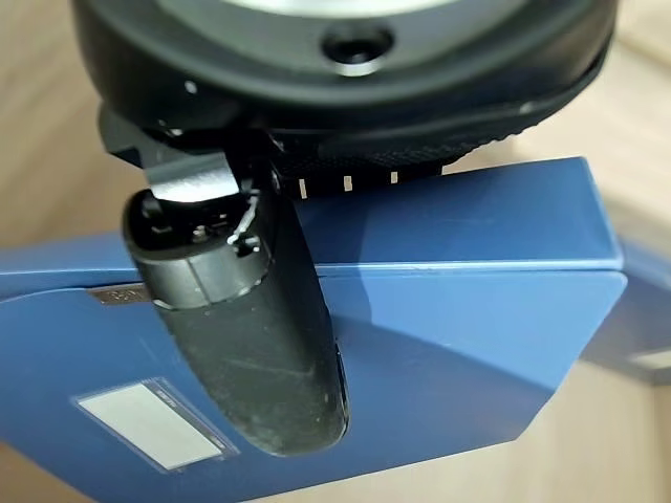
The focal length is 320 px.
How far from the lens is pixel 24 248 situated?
0.317 feet

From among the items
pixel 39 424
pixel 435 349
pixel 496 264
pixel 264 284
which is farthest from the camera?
pixel 39 424

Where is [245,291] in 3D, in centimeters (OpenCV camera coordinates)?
(-1.6, 0.5, 5.6)

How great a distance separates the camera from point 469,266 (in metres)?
0.082

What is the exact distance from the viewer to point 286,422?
0.077m

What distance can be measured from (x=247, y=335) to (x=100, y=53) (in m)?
0.049

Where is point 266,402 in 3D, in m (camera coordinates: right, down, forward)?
(-0.015, 0.032, 0.072)

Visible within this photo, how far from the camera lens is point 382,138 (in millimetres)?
55

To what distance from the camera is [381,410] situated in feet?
0.458

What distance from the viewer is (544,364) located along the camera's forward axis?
11.2cm

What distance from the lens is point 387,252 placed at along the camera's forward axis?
0.085 meters

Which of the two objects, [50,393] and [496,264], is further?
[50,393]

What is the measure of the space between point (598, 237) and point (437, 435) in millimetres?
122

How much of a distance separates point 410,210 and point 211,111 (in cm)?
6.1

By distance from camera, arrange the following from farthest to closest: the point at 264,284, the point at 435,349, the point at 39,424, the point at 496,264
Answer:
the point at 39,424 → the point at 435,349 → the point at 496,264 → the point at 264,284

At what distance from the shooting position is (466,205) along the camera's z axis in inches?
3.62

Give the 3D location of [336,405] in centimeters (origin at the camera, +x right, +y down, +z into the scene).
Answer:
(0.1, 3.7, 8.1)

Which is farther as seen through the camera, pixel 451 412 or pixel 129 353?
pixel 451 412

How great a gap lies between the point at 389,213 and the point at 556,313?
0.057 m

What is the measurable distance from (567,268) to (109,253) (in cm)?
12.1

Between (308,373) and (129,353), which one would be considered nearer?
(308,373)

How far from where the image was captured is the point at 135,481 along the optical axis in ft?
0.606
